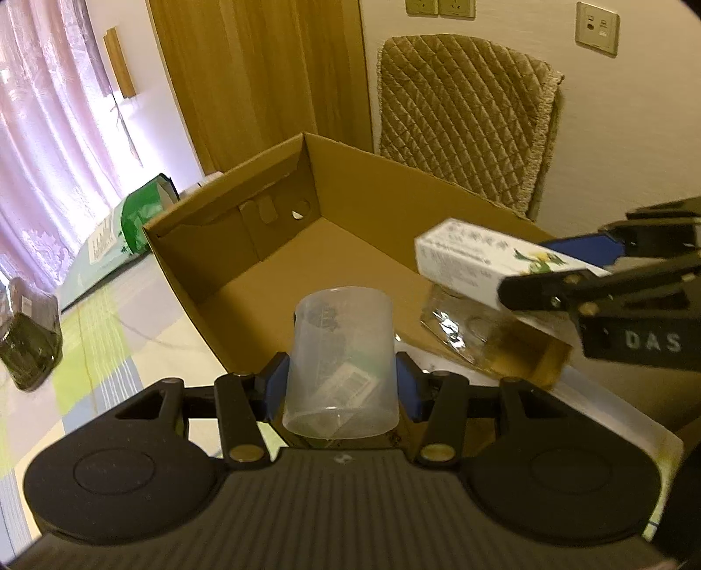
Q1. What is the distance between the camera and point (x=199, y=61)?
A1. Roughly 0.444 meters.

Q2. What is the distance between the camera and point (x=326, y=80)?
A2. Roughly 0.671 meters.

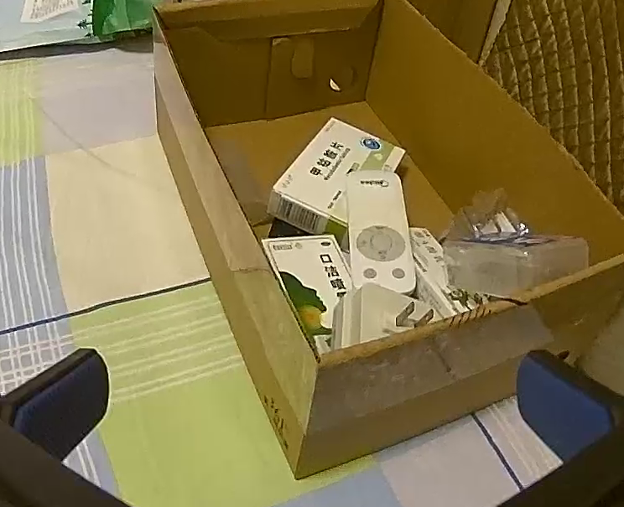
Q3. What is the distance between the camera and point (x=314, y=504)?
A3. Roughly 0.338 meters.

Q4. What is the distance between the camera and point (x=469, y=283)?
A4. Roughly 0.370 meters.

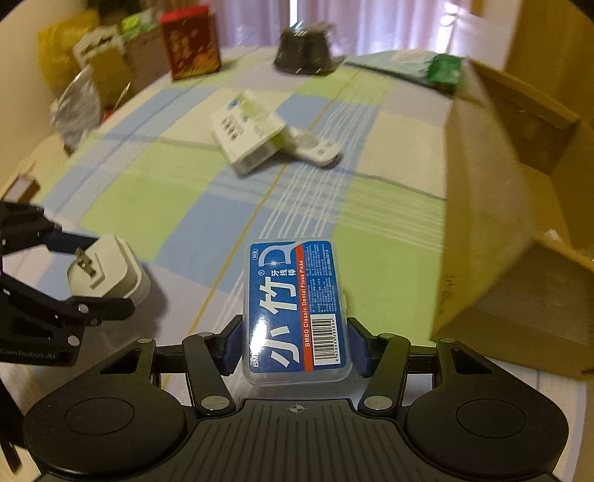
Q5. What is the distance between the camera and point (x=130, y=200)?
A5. Roughly 0.277 meters.

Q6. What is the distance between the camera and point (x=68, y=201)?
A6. Roughly 0.285 meters.

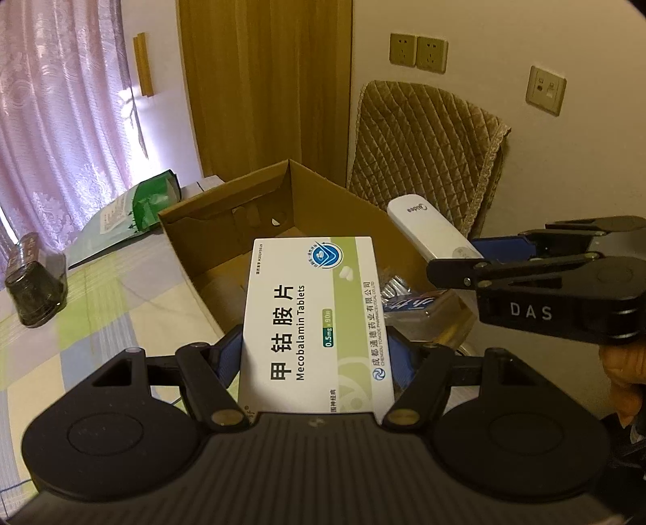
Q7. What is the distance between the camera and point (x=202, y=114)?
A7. Roughly 0.574 meters.

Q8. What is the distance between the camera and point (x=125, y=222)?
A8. Roughly 0.477 meters.

